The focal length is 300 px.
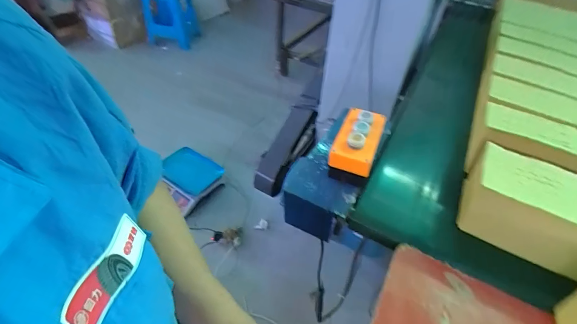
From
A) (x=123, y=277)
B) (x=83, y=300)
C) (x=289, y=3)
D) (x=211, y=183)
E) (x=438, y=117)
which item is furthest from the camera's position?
(x=289, y=3)

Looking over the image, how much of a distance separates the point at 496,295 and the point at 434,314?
11.0 centimetres

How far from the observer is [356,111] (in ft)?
1.92

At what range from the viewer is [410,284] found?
1.463ft

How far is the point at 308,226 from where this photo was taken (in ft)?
1.89

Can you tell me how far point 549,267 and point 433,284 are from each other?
19.9 cm

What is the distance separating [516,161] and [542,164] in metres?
0.04

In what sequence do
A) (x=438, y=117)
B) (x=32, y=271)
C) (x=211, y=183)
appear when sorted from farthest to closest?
(x=211, y=183)
(x=438, y=117)
(x=32, y=271)

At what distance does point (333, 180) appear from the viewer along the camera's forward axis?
552 mm

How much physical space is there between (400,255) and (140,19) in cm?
249.0

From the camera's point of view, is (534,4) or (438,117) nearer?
(438,117)

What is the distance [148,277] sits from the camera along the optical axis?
220mm

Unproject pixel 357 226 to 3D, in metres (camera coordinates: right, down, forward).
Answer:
(0.128, 0.119, 0.545)

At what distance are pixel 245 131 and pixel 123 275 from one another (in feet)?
5.98

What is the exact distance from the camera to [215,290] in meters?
0.33

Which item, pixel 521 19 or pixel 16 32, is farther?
pixel 521 19

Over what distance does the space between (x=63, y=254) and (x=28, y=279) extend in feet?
0.07

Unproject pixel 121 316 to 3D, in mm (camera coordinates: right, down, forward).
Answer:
(-107, 99, 198)

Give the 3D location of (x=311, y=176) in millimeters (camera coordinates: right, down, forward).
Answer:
(46, 28, 565)

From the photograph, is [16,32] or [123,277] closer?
[16,32]

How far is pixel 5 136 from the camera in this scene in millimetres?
146

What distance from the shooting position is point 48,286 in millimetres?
163

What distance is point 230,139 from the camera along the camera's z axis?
2060mm
